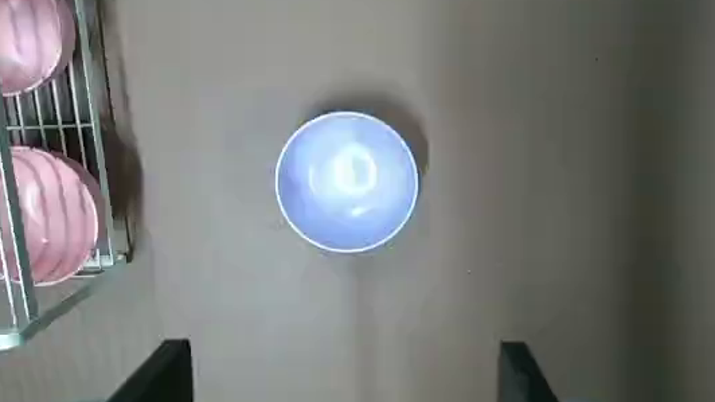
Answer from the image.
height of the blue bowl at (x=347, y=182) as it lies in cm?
4.5 centimetres.

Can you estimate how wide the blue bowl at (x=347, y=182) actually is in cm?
13.9 centimetres.

